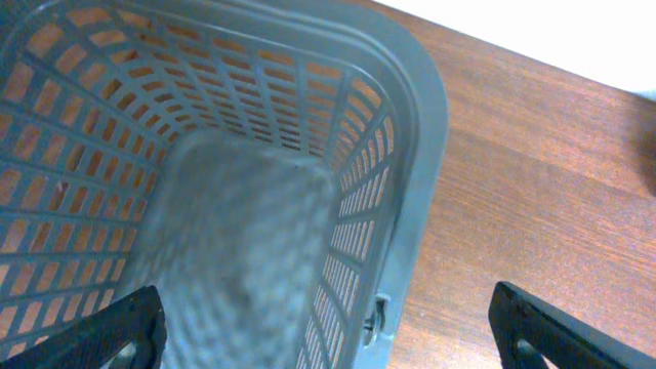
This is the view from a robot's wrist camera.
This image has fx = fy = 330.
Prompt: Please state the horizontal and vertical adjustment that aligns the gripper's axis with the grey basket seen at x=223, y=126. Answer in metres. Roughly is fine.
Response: 0.13 left / 0.04 down

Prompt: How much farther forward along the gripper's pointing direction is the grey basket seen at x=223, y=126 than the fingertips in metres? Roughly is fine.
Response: 0.34

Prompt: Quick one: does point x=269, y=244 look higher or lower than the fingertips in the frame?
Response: higher

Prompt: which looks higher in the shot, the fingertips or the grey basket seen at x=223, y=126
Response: the grey basket seen at x=223, y=126

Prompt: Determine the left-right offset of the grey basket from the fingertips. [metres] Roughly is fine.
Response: 0.13 left

